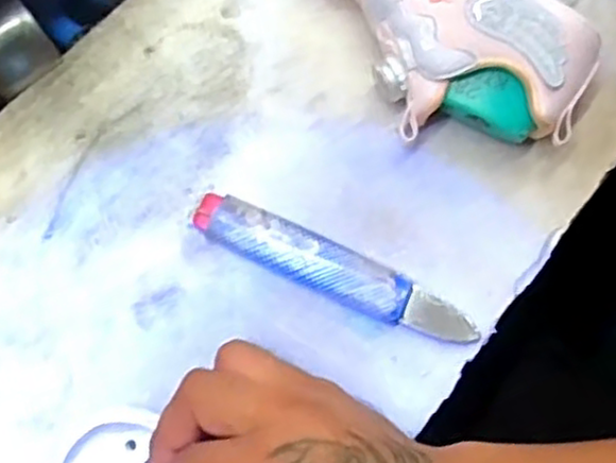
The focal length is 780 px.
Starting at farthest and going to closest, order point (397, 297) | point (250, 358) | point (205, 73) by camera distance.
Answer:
point (205, 73), point (397, 297), point (250, 358)

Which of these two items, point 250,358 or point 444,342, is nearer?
point 250,358

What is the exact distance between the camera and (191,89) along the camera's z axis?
0.464m

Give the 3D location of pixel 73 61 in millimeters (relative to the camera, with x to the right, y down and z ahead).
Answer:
(-140, -102, 470)

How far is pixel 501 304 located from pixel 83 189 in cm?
24.1

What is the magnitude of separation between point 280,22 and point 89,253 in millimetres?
177

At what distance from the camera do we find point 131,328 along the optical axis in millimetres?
420

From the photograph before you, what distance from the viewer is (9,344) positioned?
0.421 m

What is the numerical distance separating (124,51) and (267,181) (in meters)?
0.120

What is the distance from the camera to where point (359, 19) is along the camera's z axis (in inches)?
18.39

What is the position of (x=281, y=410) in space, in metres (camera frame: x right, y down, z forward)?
(-0.011, 0.076, 0.342)

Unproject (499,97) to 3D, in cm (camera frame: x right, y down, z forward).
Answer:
(10.4, -7.3, 41.8)

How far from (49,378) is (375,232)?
0.187 meters

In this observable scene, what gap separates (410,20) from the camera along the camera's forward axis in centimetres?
41.9

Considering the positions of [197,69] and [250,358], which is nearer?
[250,358]

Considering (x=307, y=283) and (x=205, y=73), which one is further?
(x=205, y=73)

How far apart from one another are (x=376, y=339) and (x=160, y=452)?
12.4 centimetres

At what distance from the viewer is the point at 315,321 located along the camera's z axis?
0.422 m

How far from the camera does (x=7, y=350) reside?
1.380 ft

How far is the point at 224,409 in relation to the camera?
0.350 metres

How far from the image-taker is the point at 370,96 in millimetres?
454

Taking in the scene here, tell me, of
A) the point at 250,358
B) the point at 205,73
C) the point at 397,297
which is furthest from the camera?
the point at 205,73

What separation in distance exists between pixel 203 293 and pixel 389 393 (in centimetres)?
11.2
